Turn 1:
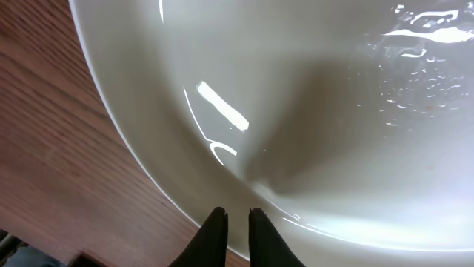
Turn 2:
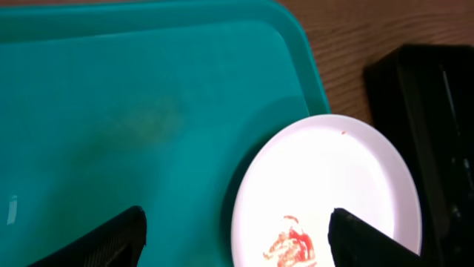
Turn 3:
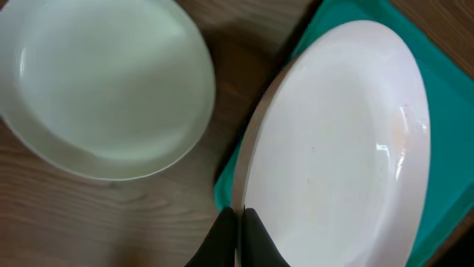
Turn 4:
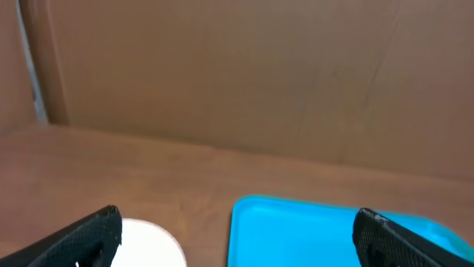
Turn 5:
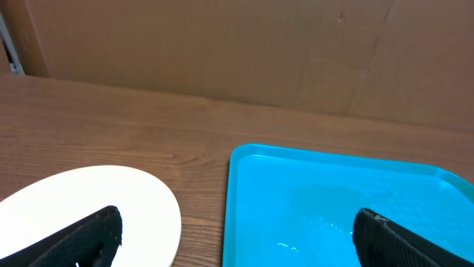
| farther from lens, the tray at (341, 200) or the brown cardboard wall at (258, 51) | the brown cardboard wall |
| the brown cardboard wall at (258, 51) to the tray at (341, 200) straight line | 0.365 m |
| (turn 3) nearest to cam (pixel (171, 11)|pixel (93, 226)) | pixel (171, 11) |
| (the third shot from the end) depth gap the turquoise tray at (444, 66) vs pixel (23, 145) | 0.062 m |
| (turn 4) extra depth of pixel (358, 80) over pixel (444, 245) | 0.152 m |
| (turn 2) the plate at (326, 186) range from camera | 0.226 m |
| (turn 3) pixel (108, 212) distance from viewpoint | 0.281 m |
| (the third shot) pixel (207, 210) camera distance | 0.308 m |
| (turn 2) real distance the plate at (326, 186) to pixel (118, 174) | 0.178 m |
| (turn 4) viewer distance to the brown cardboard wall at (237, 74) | 0.583 m |
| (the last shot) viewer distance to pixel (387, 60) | 0.557 m |
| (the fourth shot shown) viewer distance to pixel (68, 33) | 0.587 m |
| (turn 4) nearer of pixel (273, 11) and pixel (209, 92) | pixel (273, 11) |
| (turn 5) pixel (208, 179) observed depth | 0.355 m |
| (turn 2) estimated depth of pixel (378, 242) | 0.066 m |
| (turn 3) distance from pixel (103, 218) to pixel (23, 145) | 0.113 m |
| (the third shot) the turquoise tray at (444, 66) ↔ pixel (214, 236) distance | 0.373 m |
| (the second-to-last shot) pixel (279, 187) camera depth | 0.525 m |
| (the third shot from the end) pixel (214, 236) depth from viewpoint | 0.069 m |
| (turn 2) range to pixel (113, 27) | 0.175 m |
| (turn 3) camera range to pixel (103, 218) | 0.282 m |
